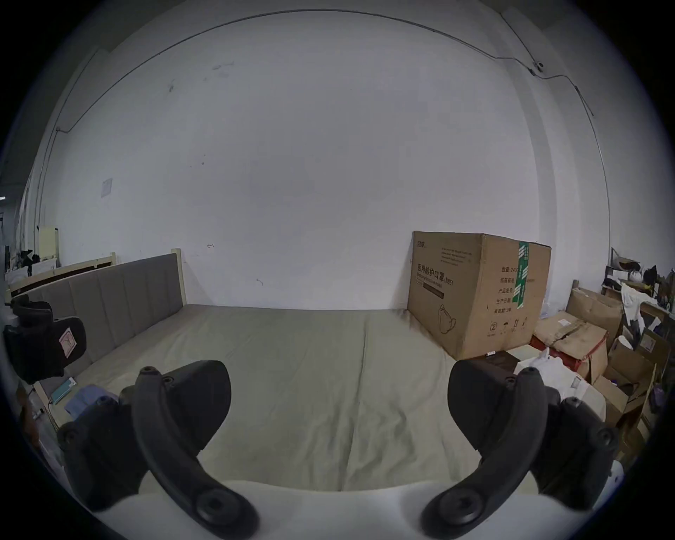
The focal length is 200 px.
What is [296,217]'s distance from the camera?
1089 millimetres

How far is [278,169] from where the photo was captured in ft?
3.379

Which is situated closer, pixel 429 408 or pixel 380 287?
pixel 429 408

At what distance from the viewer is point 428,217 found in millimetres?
1106

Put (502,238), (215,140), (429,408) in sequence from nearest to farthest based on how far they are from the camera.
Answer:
(429,408) → (502,238) → (215,140)

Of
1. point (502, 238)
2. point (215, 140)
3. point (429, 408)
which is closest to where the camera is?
point (429, 408)

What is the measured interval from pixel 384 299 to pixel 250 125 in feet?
4.571

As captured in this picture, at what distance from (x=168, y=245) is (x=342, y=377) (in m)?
1.380

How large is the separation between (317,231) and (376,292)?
50.2 cm

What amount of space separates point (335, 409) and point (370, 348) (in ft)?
1.141

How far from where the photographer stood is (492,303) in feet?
1.990

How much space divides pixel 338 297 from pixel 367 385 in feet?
2.193

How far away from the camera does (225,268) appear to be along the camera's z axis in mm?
1115

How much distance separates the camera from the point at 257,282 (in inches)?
44.99

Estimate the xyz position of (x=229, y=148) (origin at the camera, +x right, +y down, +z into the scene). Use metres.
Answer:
(-0.676, -0.761, 0.980)

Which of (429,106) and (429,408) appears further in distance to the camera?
(429,106)

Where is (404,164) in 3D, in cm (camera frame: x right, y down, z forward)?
(39.7, -63.2, 104.3)

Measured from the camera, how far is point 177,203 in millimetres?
1016

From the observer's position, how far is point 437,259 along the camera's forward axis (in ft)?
2.865

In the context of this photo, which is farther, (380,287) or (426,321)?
(380,287)

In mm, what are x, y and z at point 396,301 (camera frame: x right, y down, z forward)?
(368, 197, 1210)

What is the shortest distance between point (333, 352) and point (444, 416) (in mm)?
465

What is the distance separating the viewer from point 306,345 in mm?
775
